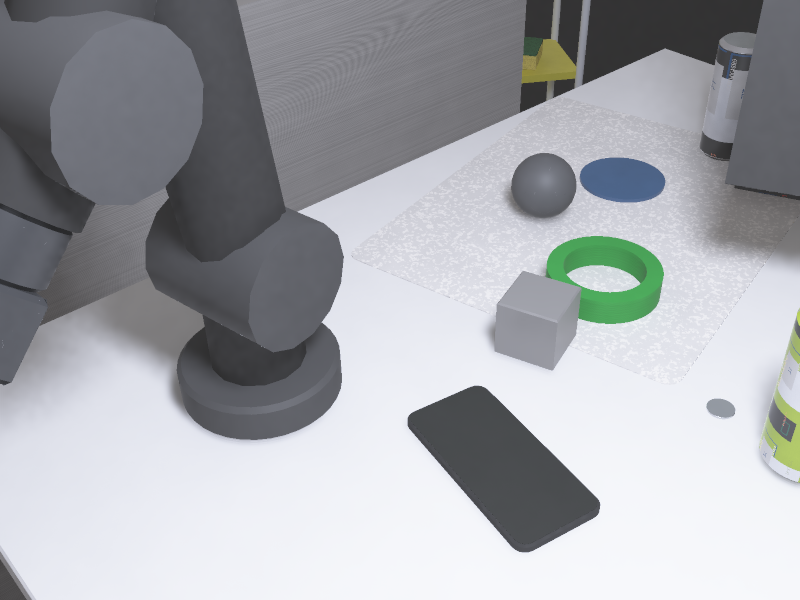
<question>How much farther from the viewer is the ball near column 543, row 185 than the coin near column 720, row 408, in mm? Format: JSON</question>
<answer>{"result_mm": 187}</answer>
<question>How much farther from the viewer is the spot at pixel column 483, row 430 than the spot at pixel column 29, row 298, in mm? Format: JSON</question>
<answer>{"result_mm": 218}</answer>
<question>closer to camera: the spot at pixel column 150, row 206 or the cube near column 537, row 319? Format: JSON</question>
<answer>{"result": "cube near column 537, row 319"}</answer>
<question>What's the camera depth reading for the spot at pixel column 629, row 348, in mm? Format: JSON</question>
<answer>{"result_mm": 826}</answer>
<question>What's the 3D distance the coin near column 720, row 408 to the ball near column 543, row 185, in mm? Format: JSON</question>
<answer>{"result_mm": 297}</answer>
<question>Which is farther out, the spot at pixel column 511, row 331 or the spot at pixel column 654, row 576? Format: JSON</question>
<answer>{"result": "spot at pixel column 511, row 331"}</answer>
<question>Is the spot at pixel column 481, row 447 less than 500 mm away from where the picture was taken? Format: JSON</question>
<answer>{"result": false}</answer>
<question>What is the Euclidean distance between the spot at pixel column 629, row 348 and the cube near column 537, row 319, in mm? Format: JSON</question>
<answer>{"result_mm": 101}</answer>
